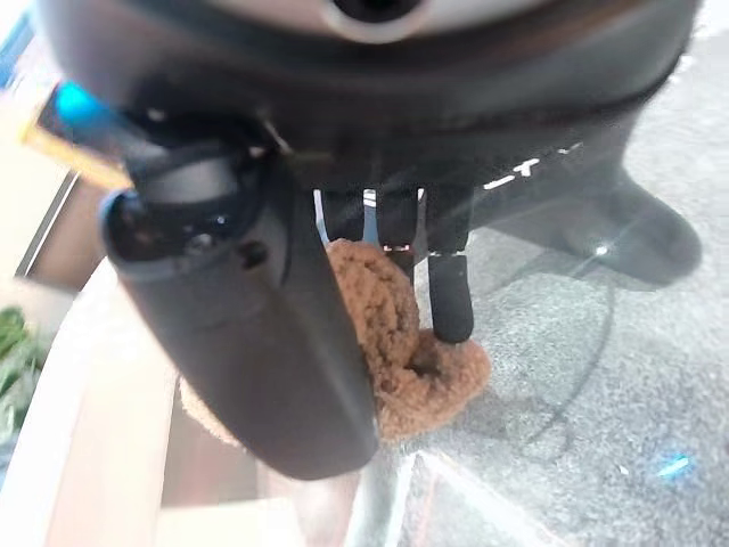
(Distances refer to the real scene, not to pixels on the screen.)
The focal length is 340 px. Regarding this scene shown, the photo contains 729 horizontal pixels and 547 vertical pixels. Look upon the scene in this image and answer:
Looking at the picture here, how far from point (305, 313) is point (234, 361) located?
0.60 inches

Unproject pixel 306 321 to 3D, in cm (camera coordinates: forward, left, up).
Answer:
(6.3, 1.0, -0.7)

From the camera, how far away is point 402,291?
114mm

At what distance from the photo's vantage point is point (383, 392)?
0.338 feet

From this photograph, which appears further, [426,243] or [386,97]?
[426,243]

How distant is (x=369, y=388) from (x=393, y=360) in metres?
0.02

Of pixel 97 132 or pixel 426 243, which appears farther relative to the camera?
pixel 426 243

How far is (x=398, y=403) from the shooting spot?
0.10 m

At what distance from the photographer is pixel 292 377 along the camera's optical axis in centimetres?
6.7

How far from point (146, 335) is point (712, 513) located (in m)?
0.42

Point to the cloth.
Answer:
(416, 369)

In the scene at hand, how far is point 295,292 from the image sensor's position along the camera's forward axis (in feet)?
0.20

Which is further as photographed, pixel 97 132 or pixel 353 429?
pixel 353 429

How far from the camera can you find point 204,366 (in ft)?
0.20

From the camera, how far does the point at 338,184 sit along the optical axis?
0.07 meters

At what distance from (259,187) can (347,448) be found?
6.5 cm

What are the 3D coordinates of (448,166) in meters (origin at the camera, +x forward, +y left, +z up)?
(0.066, -0.016, 0.022)

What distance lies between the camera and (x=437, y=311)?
117mm
